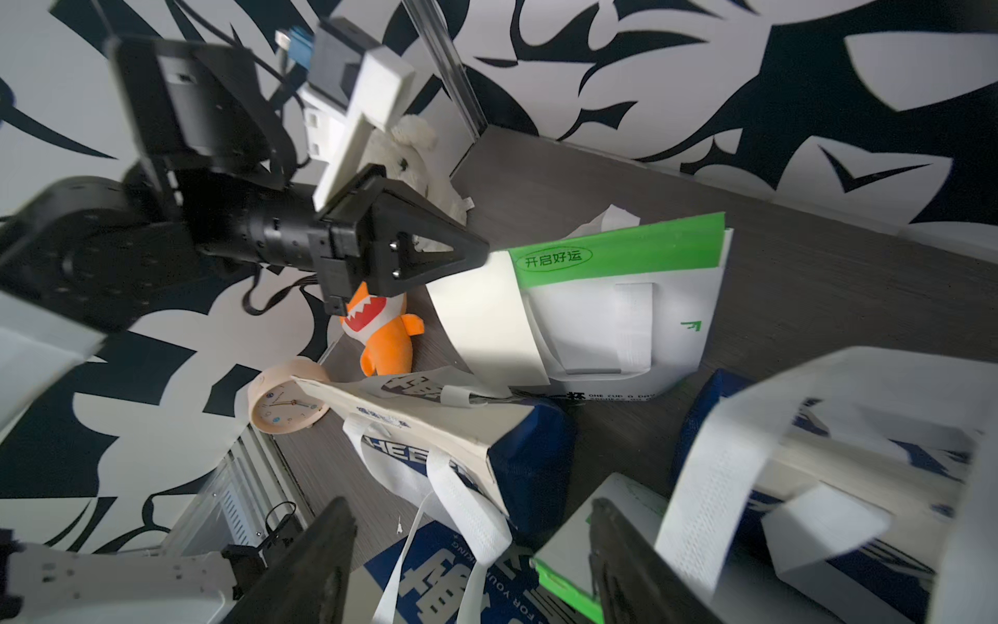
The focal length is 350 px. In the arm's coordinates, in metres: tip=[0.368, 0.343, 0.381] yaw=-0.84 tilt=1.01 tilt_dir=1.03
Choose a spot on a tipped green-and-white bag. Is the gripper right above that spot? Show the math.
Tipped green-and-white bag: at (622, 318)
Going straight down, the gripper lands at: (621, 513)
Gap right in the picture ≈ 0.042 m
Gap up in the picture ≈ 0.121 m
Picture right, in the arm's axes = (cos(yaw), sin(yaw)) = (cos(-0.84), sin(-0.84)) = (0.667, -0.745)
Picture up, in the arm's axes = (-sin(yaw), cos(yaw)) = (0.745, 0.667)
Move = gap right · picture right + gap up · picture up = 0.042 · (0.667, -0.745) + 0.121 · (0.745, 0.667) = (0.118, 0.049) m
Goal = tip + move = (0.368, 0.343) + (0.118, 0.049) = (0.486, 0.392) m
Distance to move = √(0.118² + 0.049²) = 0.128 m
Lined up (within 0.02 m)? 0.128 ≥ 0.02, so no
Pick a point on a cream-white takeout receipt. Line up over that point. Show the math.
Cream-white takeout receipt: at (487, 323)
Going straight down, the gripper lands at: (621, 513)
Gap right in the picture ≈ -0.062 m
Gap up in the picture ≈ 0.130 m
Picture right, in the arm's axes = (cos(yaw), sin(yaw)) = (cos(-0.84), sin(-0.84)) = (0.667, -0.745)
Picture up, in the arm's axes = (-sin(yaw), cos(yaw)) = (0.745, 0.667)
Move = gap right · picture right + gap up · picture up = -0.062 · (0.667, -0.745) + 0.130 · (0.745, 0.667) = (0.055, 0.133) m
Goal = tip + move = (0.368, 0.343) + (0.055, 0.133) = (0.423, 0.476) m
Distance to move = √(0.055² + 0.133²) = 0.144 m
Lined up already (within 0.02 m)? 0.144 ≥ 0.02, so no
